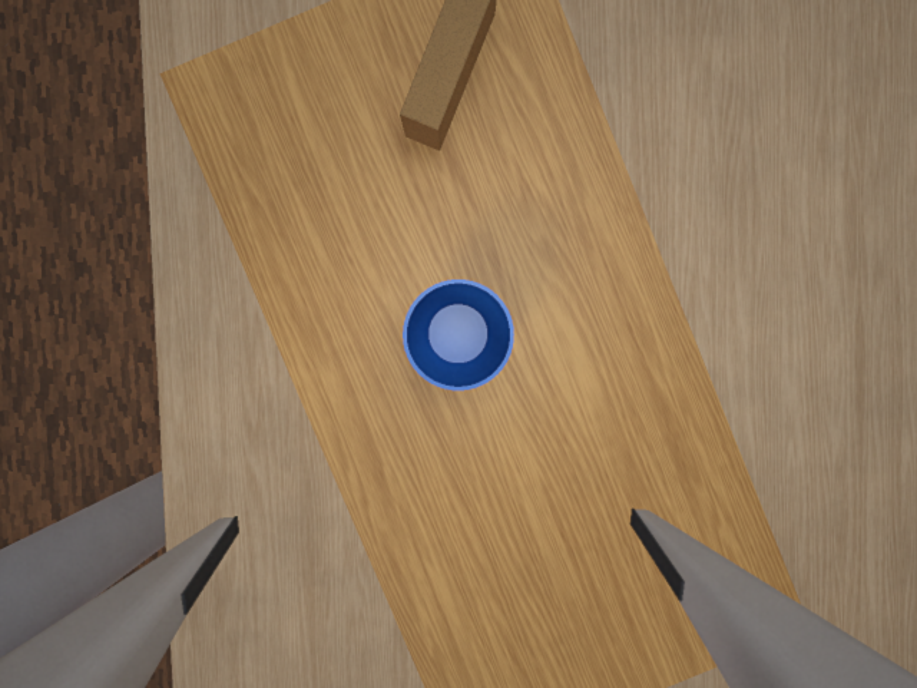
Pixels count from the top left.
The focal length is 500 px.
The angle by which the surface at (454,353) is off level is 1°.
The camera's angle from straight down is 2°.
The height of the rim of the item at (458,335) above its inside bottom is 6 centimeters.
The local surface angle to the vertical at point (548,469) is 90°.
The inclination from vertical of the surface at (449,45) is 90°.
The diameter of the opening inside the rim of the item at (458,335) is 6 centimeters.
